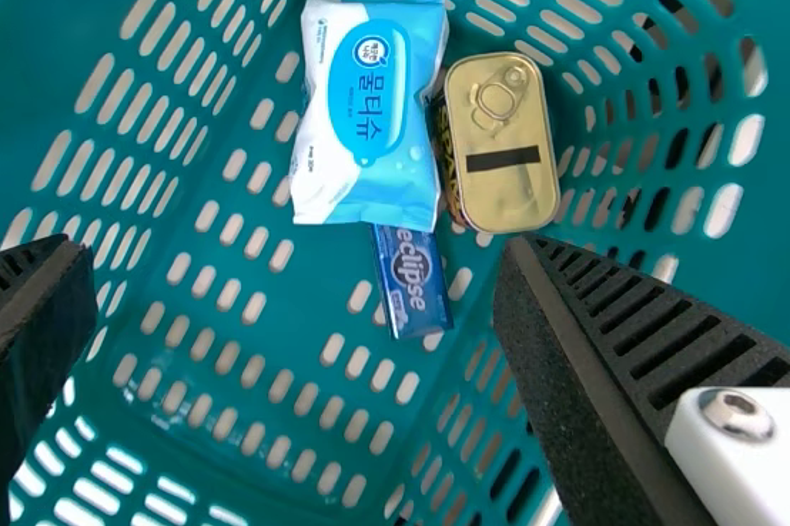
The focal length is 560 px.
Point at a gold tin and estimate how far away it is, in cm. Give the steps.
Pixel: (494, 138)
Endpoints: (480, 56), (508, 231)
Size in pixels = √((508 - 480)² + (231 - 56)²) = 177 px
True size ≈ 9.9 cm
Depth = focal length × true size / size in pixels = 560 × 9.9 / 177 = 31.3 cm
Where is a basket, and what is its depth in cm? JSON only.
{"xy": [107, 101], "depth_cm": 22.6}
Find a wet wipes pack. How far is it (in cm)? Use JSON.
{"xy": [364, 160], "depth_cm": 30.3}
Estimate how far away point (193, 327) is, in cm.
34.9
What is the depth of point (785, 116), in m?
0.197
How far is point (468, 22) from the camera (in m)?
0.338
